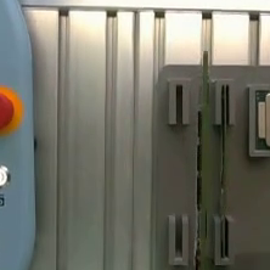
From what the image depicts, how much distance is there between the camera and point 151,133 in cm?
40.4

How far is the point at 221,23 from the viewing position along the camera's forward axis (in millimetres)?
400

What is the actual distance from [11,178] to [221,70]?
0.19 metres

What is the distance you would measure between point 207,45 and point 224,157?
9.6 cm

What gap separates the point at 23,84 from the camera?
37.1 cm

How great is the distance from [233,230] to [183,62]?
0.479 ft

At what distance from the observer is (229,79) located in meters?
0.37

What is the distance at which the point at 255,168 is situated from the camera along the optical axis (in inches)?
15.29

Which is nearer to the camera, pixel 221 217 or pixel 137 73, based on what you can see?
pixel 221 217

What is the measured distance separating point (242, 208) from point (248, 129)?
6.6 cm

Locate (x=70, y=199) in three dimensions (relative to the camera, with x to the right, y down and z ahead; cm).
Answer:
(-5.3, 5.4, 40.8)

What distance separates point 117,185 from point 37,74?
114 mm

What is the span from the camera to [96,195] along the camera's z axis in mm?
407

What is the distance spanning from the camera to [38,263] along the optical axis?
40.8 centimetres

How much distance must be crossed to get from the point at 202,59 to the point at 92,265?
19.6 centimetres

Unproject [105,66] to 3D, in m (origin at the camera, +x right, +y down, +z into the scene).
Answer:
(-0.024, -0.057, 0.408)

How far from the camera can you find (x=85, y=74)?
1.339 feet

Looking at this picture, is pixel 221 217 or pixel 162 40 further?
pixel 162 40

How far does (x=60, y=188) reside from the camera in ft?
1.34

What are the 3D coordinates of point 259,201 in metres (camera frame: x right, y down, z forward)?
(0.103, 0.055, 0.388)
